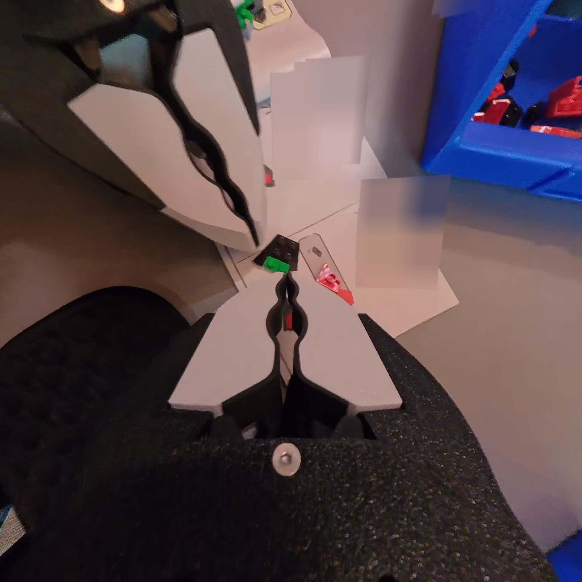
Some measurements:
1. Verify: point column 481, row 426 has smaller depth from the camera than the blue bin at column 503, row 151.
No.
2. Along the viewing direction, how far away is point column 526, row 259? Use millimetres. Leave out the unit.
169
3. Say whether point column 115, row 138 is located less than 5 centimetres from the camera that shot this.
No.
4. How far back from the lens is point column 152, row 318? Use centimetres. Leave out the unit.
14.6
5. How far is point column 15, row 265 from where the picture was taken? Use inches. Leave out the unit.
6.3
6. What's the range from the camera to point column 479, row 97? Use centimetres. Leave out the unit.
10.2
